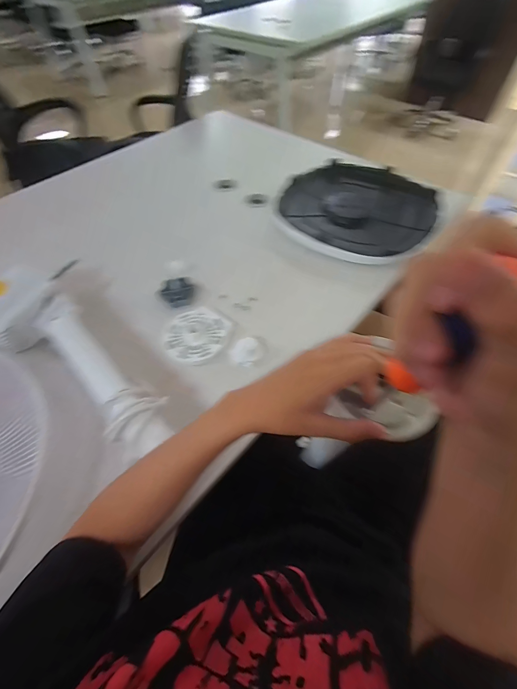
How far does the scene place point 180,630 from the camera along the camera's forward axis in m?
0.248

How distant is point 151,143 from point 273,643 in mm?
1513

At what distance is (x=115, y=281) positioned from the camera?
0.708 m

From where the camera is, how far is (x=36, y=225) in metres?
1.001

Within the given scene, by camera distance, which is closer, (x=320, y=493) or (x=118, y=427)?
(x=118, y=427)

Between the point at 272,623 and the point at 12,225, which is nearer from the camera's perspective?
the point at 272,623

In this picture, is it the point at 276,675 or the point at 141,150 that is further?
the point at 141,150

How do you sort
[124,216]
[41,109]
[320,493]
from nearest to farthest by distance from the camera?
1. [320,493]
2. [124,216]
3. [41,109]

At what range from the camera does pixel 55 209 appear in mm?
1014

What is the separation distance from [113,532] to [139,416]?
0.452 ft

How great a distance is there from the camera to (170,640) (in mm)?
240

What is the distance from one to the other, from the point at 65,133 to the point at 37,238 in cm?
144.4

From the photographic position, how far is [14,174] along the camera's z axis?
164.7 cm

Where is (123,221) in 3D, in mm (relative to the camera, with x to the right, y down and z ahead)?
(-306, -280, 696)

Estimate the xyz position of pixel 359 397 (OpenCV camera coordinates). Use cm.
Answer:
(9.3, 4.9, 28.2)

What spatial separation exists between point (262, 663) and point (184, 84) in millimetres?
2014

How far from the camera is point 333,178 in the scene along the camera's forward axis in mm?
885

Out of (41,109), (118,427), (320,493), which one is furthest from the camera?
(41,109)

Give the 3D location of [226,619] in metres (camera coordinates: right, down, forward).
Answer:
(-0.029, 0.248, 0.276)

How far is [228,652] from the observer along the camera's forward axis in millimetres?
263

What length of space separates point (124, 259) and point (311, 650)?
733 mm

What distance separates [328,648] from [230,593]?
0.314 ft

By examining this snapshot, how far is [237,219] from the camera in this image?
93.3 cm
